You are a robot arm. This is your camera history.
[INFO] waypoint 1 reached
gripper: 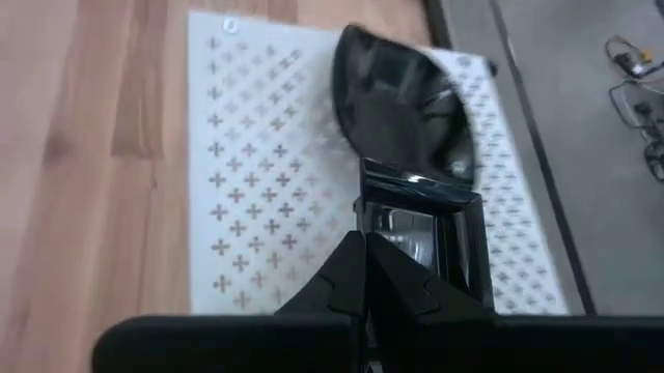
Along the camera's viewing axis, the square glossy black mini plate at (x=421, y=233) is one hundred twenty-eight millimetres out.
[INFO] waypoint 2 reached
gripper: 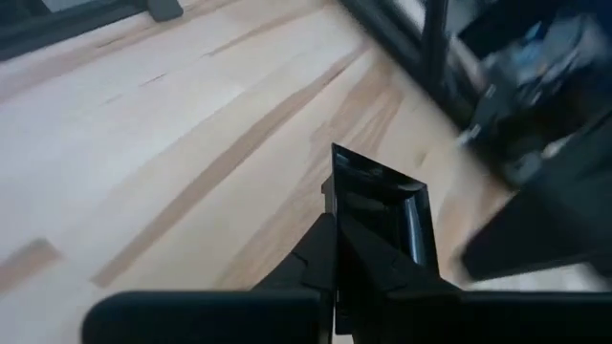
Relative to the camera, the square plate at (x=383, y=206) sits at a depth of one hundred thirty-two millimetres.
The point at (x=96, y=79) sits two hundred twelve millimetres from the camera.
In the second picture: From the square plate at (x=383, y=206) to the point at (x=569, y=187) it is sixty-two millimetres.
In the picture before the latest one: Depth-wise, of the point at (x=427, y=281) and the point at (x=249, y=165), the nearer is the point at (x=427, y=281).
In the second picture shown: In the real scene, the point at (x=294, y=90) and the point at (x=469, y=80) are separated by two hundred eighty-four millimetres, point to point.
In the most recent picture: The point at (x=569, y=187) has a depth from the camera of one hundred one millimetres.
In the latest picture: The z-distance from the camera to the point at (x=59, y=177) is one hundred eighty-one millimetres.
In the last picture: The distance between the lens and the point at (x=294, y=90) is two hundred ninety-six millimetres.
